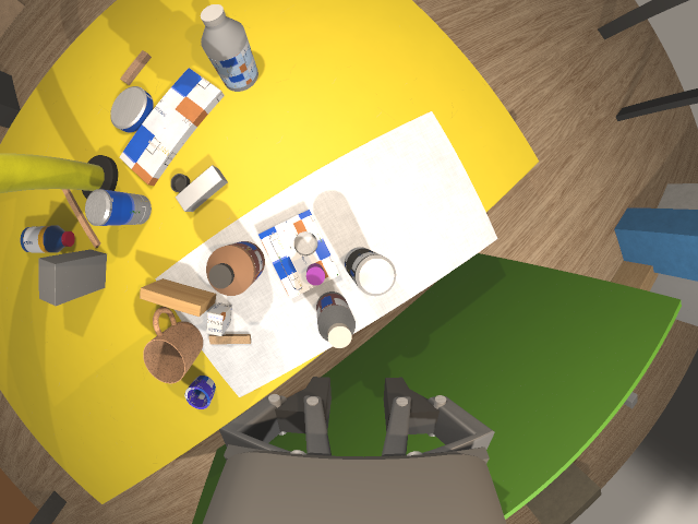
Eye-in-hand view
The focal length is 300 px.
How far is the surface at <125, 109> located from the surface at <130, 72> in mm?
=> 94 millimeters
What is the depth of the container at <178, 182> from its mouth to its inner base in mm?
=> 14 millimeters
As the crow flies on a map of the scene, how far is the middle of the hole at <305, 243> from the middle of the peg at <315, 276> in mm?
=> 47 millimeters
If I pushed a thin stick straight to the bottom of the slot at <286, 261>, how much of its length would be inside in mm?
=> 6 millimeters
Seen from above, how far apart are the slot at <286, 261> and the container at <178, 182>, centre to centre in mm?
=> 230 millimeters
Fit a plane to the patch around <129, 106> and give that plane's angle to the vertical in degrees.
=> 90°
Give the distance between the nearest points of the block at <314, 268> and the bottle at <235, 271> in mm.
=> 10 millimeters
